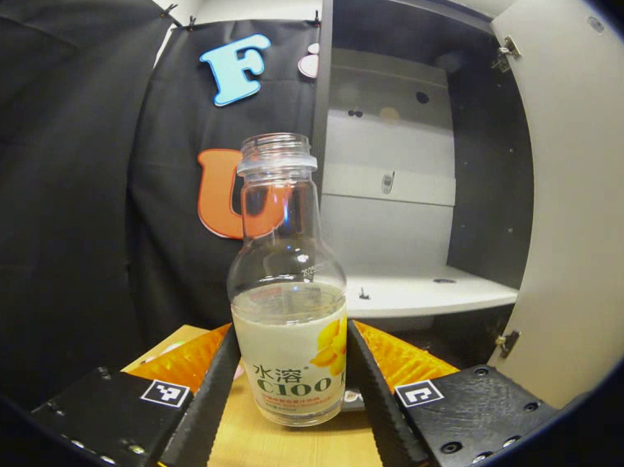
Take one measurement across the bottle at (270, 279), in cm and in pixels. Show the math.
Actual size ≈ 5.6 cm
Edge pixels: (227, 281), (344, 278)
Size in the image = √((344 - 227)² + (281 - 278)²) = 117 px
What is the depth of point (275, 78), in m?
0.744
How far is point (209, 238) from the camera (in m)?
0.705
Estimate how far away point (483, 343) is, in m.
0.305
